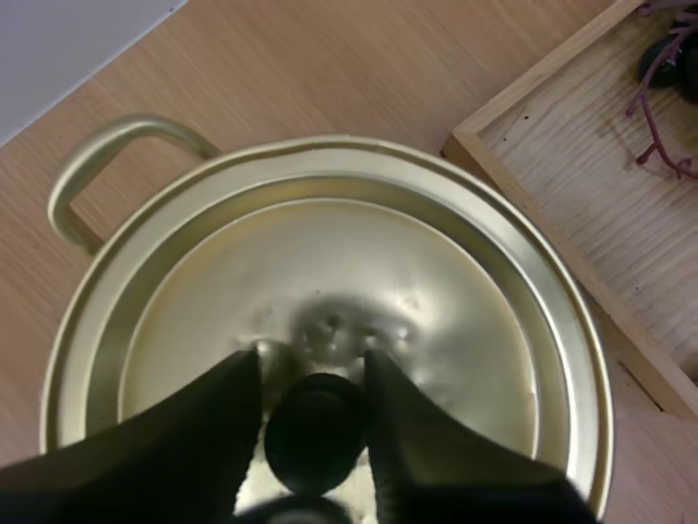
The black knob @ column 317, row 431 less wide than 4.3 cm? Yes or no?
yes
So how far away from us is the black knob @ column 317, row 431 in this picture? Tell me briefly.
The depth of the black knob @ column 317, row 431 is 10.7 cm.
